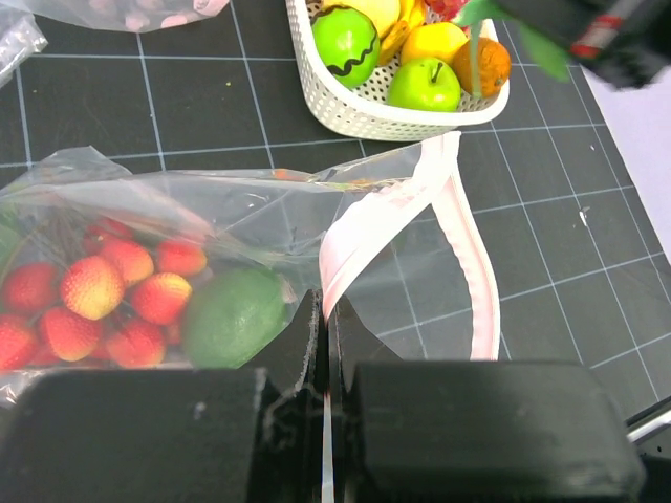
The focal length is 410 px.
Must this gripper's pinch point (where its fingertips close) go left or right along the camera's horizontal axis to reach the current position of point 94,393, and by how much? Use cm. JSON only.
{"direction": "left", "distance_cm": 1.6}

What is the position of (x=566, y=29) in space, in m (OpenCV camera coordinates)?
(0.125, -0.122, 0.222)

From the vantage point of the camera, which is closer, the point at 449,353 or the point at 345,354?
the point at 345,354

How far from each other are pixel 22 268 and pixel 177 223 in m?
0.111

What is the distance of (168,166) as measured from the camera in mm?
382

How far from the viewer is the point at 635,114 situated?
2.141 feet

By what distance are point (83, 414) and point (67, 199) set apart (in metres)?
0.351

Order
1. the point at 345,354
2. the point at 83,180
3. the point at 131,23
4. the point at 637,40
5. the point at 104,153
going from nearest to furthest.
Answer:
the point at 345,354, the point at 637,40, the point at 83,180, the point at 104,153, the point at 131,23

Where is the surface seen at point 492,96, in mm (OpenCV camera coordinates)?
(171, -172, 449)

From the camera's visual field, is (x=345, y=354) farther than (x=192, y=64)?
No

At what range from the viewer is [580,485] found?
2.9 centimetres

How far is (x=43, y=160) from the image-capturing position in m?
0.343

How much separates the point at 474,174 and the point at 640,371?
0.332 m

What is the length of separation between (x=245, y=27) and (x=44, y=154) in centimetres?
25.0

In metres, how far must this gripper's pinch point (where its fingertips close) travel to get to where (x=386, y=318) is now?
0.278

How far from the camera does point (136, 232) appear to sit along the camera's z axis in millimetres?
320

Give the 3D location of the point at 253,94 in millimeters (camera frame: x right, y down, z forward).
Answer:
(-89, -169, 437)

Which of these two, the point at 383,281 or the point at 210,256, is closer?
the point at 210,256

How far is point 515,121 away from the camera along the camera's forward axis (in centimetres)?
57.5

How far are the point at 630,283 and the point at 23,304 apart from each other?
2.249ft

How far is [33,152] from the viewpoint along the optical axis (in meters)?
0.344

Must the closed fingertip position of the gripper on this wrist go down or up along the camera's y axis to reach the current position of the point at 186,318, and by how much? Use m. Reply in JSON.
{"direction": "down", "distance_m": 0.031}

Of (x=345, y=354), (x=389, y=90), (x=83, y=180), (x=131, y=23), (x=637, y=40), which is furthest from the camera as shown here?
(x=389, y=90)

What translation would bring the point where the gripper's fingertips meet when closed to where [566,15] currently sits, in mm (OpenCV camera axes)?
(130, -150, 76)

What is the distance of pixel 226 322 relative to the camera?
1.065 feet

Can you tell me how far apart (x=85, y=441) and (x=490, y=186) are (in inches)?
21.43

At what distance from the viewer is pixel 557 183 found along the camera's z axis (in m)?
0.569
